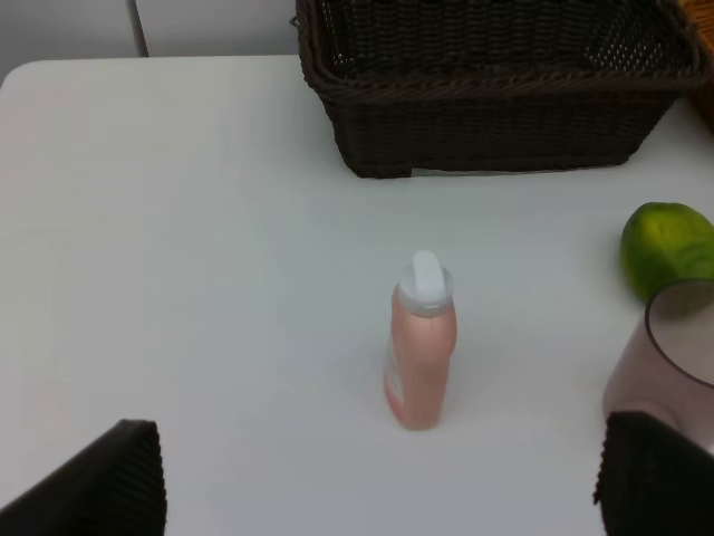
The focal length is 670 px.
(1) In the camera on the hand, the dark basket at (427,84) is how much up or down from the gripper center line in cm?
Solution: Move 1.4 centimeters up.
(2) What is the forward (approach-axis) distance from the jaw tips to the pink bottle in cm?
Solution: About 19.7 centimeters along the axis.
(3) How far is the mauve cup beyond where the jaws currently end, along the gripper axis in cm?
Solution: Roughly 18.4 centimeters ahead of the tips.
